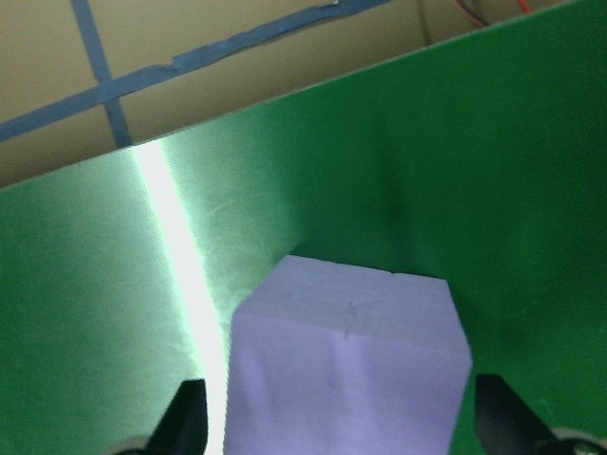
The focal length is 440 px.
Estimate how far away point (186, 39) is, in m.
0.227
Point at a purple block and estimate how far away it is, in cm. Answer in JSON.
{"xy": [351, 362], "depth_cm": 12.1}
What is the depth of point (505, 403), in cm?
12.2
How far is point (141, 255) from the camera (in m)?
0.177
